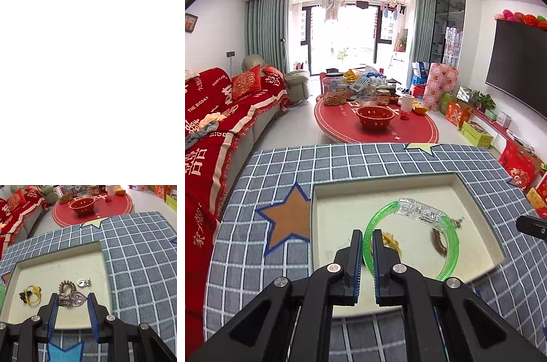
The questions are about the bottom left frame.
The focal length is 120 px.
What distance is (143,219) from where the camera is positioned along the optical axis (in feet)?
1.163

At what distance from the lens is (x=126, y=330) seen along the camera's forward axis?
0.069 meters

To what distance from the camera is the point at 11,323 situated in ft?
0.814

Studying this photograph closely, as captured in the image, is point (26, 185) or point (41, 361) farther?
point (26, 185)

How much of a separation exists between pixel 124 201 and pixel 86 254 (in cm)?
66.5

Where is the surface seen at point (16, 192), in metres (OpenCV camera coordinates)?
(-1.273, -1.500, 1.411)

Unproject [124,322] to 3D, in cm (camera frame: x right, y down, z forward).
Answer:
(7.3, 9.4, 20.3)

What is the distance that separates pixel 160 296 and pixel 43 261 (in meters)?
0.335

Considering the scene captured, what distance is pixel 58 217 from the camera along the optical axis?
2.574ft

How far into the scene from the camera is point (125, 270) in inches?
10.46

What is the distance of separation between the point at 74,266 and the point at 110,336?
25.6 centimetres

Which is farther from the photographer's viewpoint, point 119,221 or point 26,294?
point 119,221

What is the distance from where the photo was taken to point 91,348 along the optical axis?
0.618 feet

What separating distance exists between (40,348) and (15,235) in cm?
127.0

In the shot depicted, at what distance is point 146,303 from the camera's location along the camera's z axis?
0.211m

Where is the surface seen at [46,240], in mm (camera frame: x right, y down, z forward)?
(-169, -135, 430)

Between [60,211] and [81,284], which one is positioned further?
[60,211]

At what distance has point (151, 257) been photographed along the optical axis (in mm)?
266

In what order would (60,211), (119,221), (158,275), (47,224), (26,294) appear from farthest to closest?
(47,224) > (60,211) > (119,221) > (26,294) > (158,275)

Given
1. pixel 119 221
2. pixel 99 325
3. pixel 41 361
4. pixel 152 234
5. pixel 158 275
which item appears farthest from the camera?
pixel 119 221

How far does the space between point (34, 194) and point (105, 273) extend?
2.171m

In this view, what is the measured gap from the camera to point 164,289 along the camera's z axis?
213 millimetres

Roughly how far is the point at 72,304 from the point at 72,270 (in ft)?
0.599
